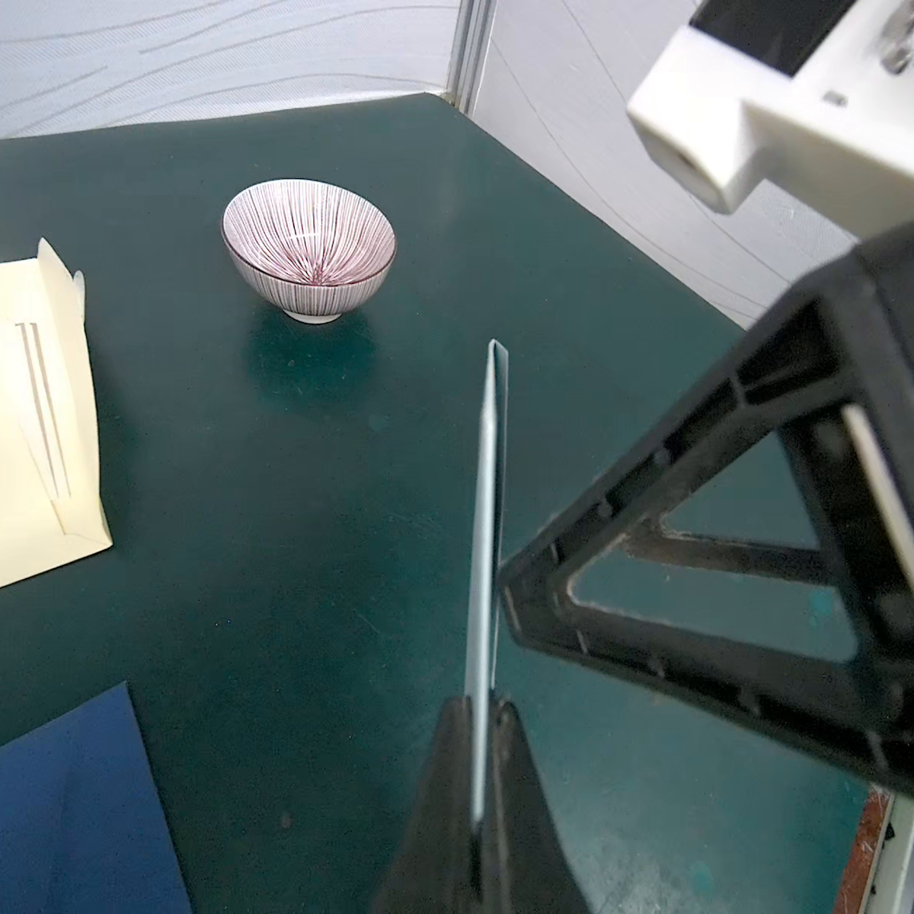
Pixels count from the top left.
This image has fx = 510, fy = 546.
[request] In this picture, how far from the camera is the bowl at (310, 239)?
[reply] Around 38.7 centimeters.
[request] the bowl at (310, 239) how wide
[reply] Around 11.6 centimeters.
